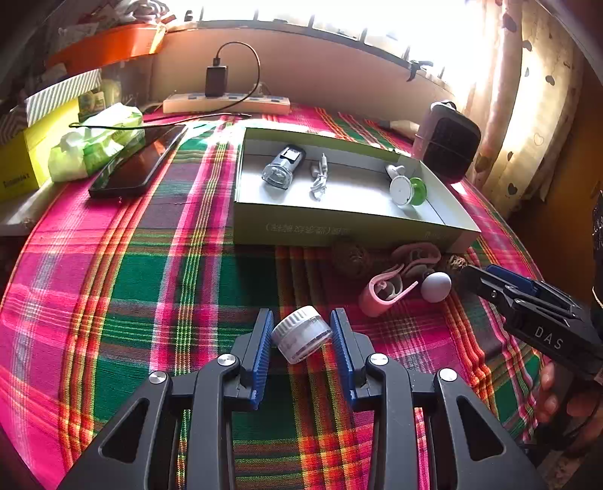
In terms of distance from the camera, does the spot at column 175, row 173 exceed the spot at column 452, row 117?
No
How far is the spot at column 471, row 215 from where the picture was taken? No need to be exact. Don't use digits.
Two hundred ninety-six millimetres
Relative to the camera, is the spot at column 339, row 427 nearer than the spot at column 331, row 133?
Yes
Which sits in front relative to the camera, the spot at column 493, row 319 or the spot at column 481, row 201?
The spot at column 493, row 319
What distance separates the spot at column 339, row 427 from the spot at column 452, row 117? No need to be exact. Don't use digits.
Four hundred eight millimetres
